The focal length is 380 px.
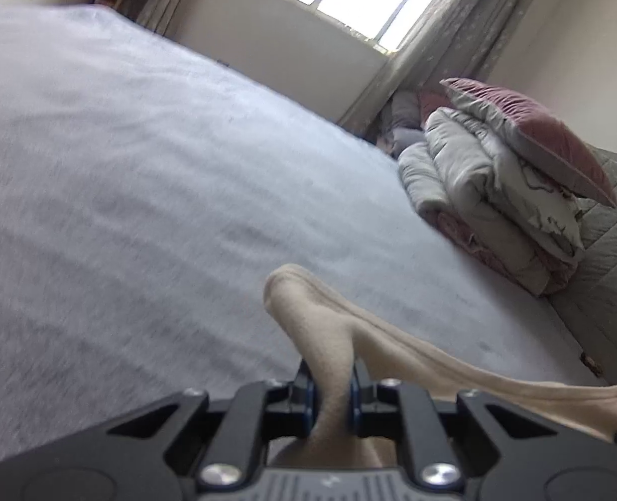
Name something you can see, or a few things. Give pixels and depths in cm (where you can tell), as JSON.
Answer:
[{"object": "beige garment", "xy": [460, 370]}, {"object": "bed", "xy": [133, 204], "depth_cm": 32.1}]

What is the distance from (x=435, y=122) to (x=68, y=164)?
117.9cm

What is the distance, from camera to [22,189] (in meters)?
0.247

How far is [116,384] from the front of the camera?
179mm

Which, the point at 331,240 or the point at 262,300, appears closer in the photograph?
the point at 262,300

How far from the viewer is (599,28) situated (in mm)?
1372

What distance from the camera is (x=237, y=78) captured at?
124.7 centimetres

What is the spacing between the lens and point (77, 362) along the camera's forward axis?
174 mm

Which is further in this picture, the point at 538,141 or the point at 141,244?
the point at 538,141

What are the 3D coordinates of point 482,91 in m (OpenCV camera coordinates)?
(0.526, -0.504, 0.997)

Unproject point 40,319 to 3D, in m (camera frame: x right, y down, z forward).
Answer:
(-0.160, 0.037, 0.178)

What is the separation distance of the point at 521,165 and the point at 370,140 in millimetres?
1562

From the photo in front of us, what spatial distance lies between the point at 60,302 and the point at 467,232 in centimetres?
90.0

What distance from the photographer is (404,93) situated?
2156mm

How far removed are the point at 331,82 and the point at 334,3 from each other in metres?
0.587

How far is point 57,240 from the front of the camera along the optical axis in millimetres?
232

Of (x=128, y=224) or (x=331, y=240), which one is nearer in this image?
(x=128, y=224)

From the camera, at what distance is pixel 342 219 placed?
0.595 metres
